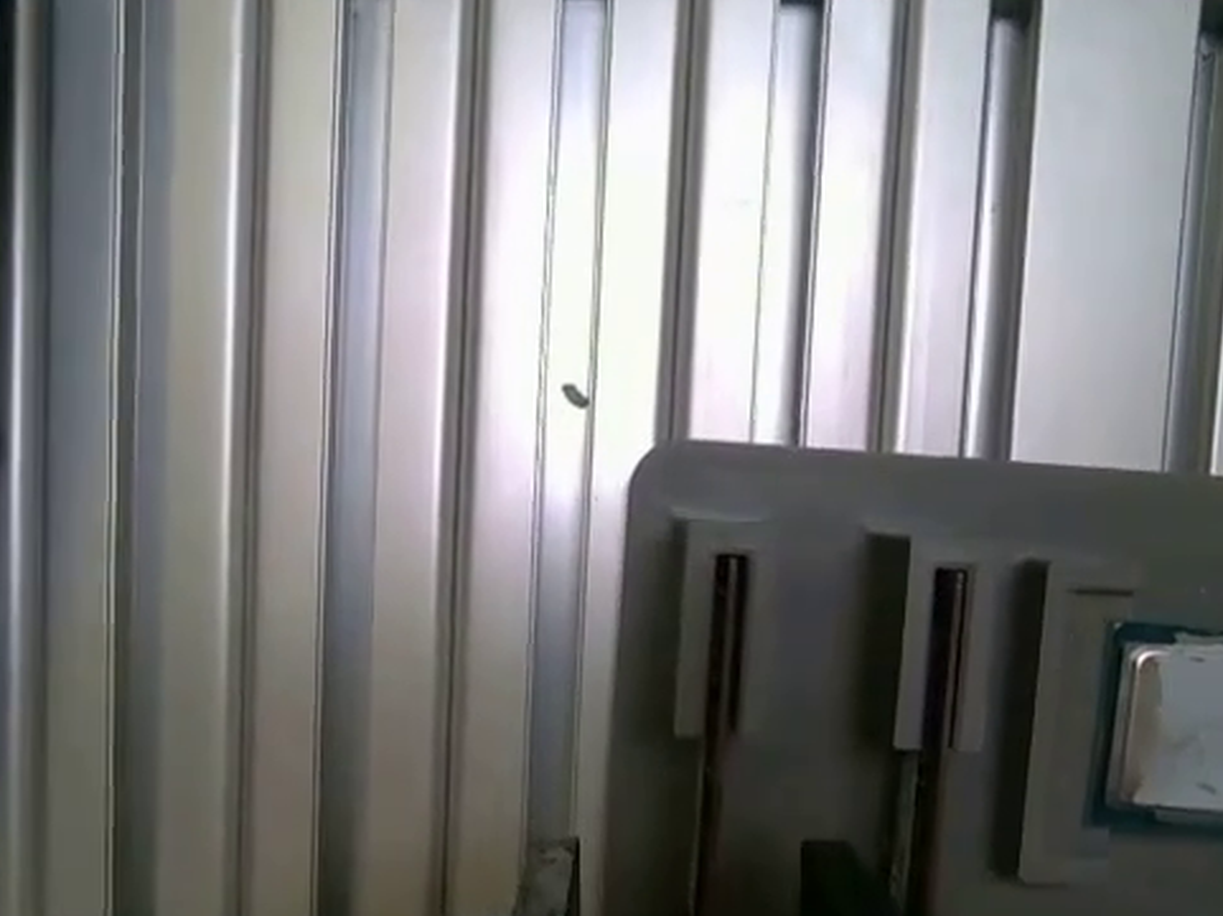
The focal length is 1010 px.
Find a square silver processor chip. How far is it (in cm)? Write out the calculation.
Position in the image: (1203, 703)
Endpoints: (1194, 819), (1213, 639)
Span in pixels = √((1213 − 1194)² + (819 − 639)²) = 181 px
True span ≈ 3.2 cm
Distance from the camera = focal length × true span ÷ span in pixels = 1010 × 3.2 ÷ 181 = 17.9 cm
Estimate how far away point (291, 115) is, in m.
0.182
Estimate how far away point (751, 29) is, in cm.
18.2
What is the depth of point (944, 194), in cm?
18.5
